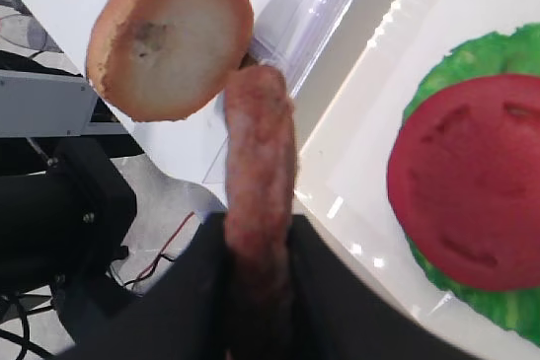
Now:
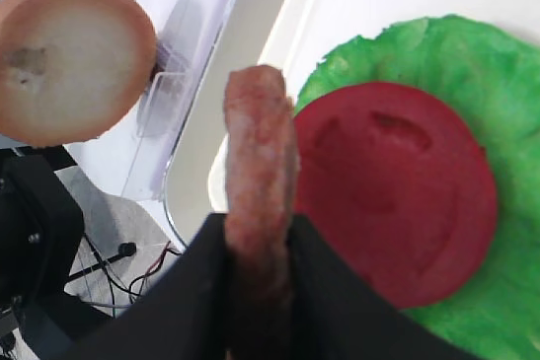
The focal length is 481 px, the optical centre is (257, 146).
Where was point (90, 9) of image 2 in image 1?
out of view
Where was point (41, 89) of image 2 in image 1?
[154, 64]
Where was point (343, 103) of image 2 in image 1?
[474, 92]
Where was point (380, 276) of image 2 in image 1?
[502, 257]
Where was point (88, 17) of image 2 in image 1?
[206, 0]
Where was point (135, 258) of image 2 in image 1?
[128, 262]
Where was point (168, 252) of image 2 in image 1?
[162, 259]
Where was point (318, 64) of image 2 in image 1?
[445, 57]
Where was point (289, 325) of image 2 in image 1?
on the gripper
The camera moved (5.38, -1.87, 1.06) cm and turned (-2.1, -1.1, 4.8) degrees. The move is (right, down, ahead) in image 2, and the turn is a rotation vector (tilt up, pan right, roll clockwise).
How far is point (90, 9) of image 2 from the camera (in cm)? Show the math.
Match in image 1: out of view, so can't triangulate
Depth by eye ≈ 23.4 cm
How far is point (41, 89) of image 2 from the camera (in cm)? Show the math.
Match in image 1: (154, 64)
Lens distortion: small
Without the rotation = (154, 64) rotated by (2.1, 1.1, -4.8) degrees = (156, 55)
Parallax in x = 156 − 41 = 115 px
Pixels from centre = 156 − 257 = -101 px
Depth = (focal length × move right − pixels from centre × move ahead) / parallax = (481 × 5.38 − (-101) × 1.06) / 115 = (2587.78 − (-107.06)) / 115 = 2694.84 / 115 = 23.4 cm
